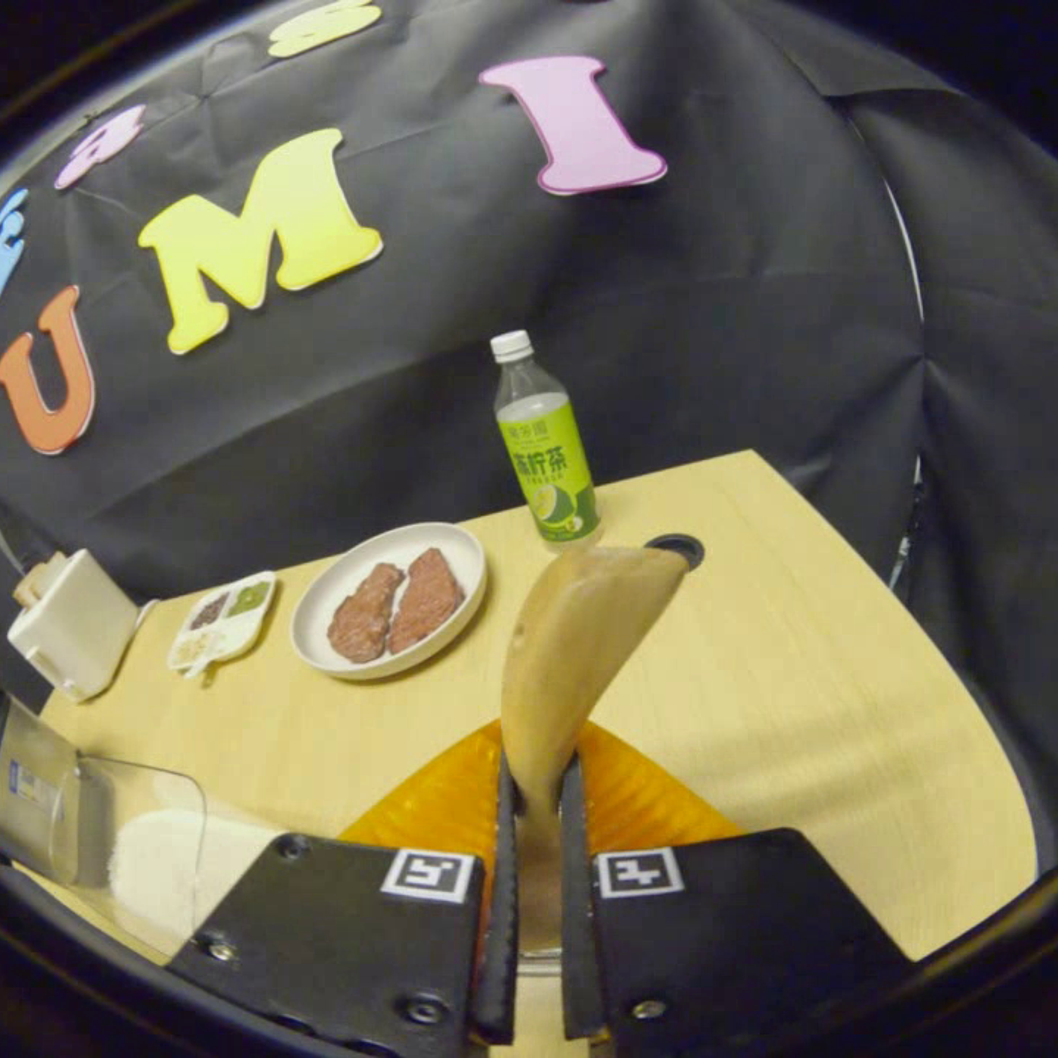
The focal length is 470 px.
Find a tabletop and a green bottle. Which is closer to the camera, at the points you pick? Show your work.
Tabletop: at (804, 691), depth ~ 23.1 cm
Green bottle: at (542, 441), depth ~ 35.4 cm
Compare the depths: 23.1 < 35.4
Closer: tabletop
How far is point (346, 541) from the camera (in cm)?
69.1
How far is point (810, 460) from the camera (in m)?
0.626
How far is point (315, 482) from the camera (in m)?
0.633
